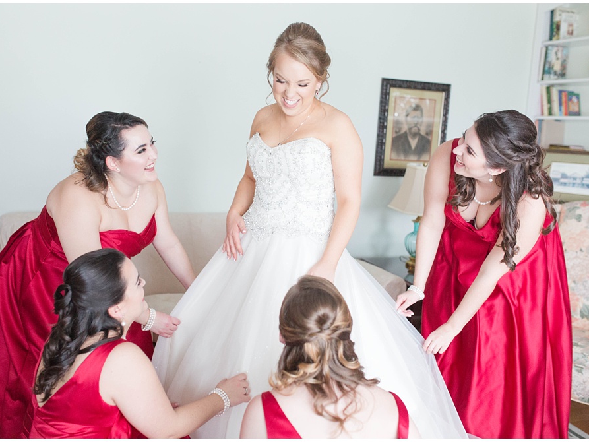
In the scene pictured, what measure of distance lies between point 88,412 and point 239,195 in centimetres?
105

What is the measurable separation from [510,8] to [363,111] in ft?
4.74

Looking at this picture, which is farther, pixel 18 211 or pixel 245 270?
pixel 18 211

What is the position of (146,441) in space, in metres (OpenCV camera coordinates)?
(-0.38, 0.56, 1.41)

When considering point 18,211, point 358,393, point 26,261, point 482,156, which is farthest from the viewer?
point 18,211

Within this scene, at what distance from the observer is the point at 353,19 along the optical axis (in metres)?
3.74

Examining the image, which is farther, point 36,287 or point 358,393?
point 36,287

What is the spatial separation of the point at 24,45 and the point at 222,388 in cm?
245

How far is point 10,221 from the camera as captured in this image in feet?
10.2

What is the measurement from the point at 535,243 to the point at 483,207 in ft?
0.72

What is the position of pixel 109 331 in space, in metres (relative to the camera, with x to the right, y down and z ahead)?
(-0.48, 0.28, 1.43)

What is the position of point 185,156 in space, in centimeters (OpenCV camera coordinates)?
(-69, -41, 351)

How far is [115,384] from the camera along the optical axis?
4.37 ft

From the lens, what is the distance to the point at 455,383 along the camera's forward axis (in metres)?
2.04

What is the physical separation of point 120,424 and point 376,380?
682mm

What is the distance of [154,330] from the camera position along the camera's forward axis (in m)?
1.91

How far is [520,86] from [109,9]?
3084 millimetres

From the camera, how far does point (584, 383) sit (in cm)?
266

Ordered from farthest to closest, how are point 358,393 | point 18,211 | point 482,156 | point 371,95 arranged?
point 371,95
point 18,211
point 482,156
point 358,393

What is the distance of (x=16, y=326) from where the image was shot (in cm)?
205

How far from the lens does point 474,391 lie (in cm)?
196

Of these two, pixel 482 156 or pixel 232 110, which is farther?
pixel 232 110

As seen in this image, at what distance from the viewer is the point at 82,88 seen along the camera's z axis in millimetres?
3208
